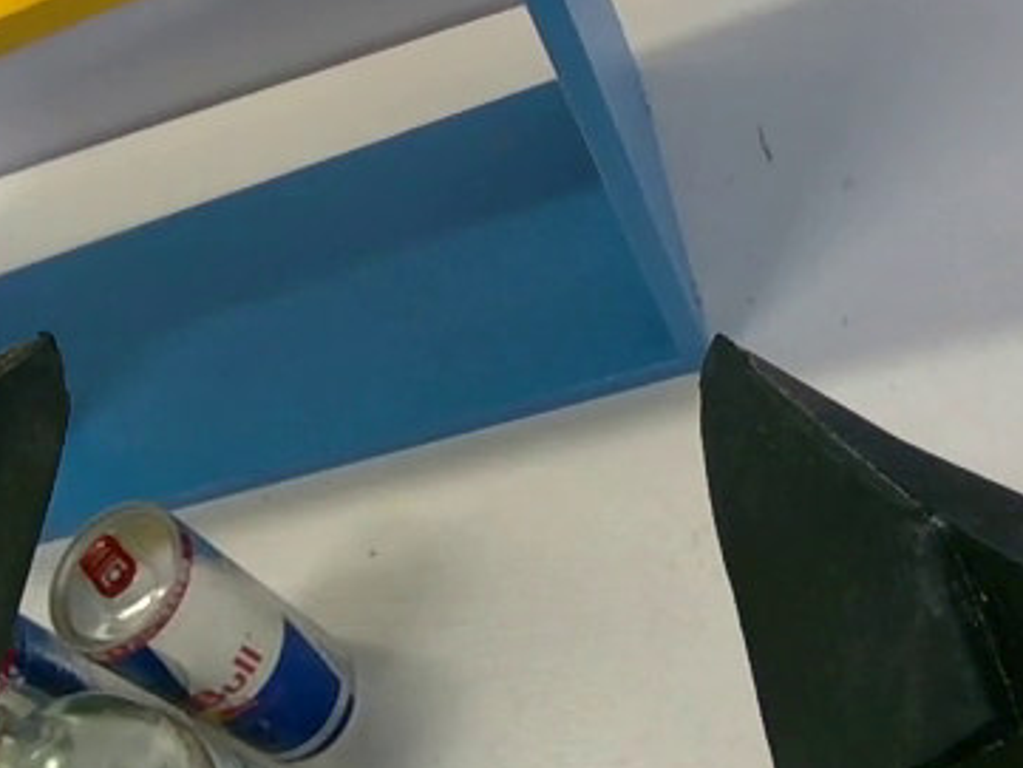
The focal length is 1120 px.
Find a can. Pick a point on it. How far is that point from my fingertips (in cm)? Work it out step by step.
Where the fingertips would meet: pixel (376, 373), depth ≈ 14.9 cm
Can: pixel (145, 596), depth ≈ 35.8 cm
Ahead = object depth − fingertip depth = 35.8 − 14.9 = 20.9 cm
Right of the fingertips ≈ -8.2 cm
Down from the fingertips ≈ 9.8 cm
Total distance = √(ahead² + right² + down²) = √(20.9² + (-8.2)² + 9.8²) = 24.5 cm
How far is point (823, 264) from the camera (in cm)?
48.6
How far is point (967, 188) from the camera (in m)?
0.48
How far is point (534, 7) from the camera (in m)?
0.34
